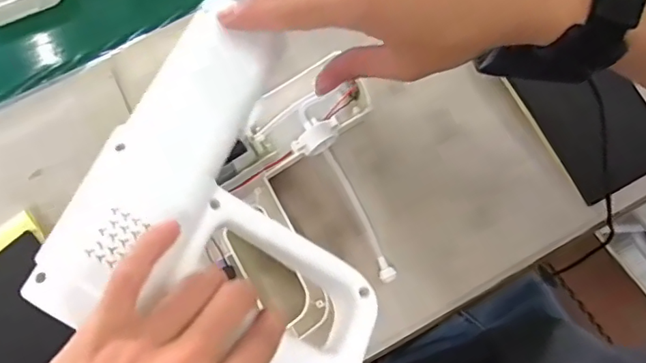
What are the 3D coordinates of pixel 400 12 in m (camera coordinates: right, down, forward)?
(0.042, -0.094, 0.288)

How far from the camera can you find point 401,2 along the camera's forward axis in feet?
0.94

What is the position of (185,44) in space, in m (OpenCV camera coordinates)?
(-0.083, -0.083, 0.308)

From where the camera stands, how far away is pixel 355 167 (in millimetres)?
449

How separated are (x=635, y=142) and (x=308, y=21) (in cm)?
34.2

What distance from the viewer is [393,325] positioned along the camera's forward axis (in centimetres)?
43.3

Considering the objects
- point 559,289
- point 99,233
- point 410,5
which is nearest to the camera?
point 99,233

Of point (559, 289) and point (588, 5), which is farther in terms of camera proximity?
point (559, 289)

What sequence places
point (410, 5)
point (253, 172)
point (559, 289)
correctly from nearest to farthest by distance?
point (410, 5) < point (253, 172) < point (559, 289)

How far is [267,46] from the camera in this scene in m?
0.33

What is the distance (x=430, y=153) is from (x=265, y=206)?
15.4 cm

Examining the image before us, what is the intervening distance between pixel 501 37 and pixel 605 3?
0.05 meters

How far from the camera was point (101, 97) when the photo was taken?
45.6 cm

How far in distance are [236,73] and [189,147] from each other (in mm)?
57

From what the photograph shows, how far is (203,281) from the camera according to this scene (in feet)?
0.83

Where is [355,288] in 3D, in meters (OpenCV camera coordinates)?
(0.018, 0.062, 0.307)

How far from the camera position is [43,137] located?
45.1cm

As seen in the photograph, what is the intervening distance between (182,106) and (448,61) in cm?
15.5

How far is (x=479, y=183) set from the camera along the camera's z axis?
1.519 ft

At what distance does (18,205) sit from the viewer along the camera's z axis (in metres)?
0.44

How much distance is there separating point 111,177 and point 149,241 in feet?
0.18

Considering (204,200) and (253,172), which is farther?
(253,172)

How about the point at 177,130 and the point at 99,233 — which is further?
the point at 177,130
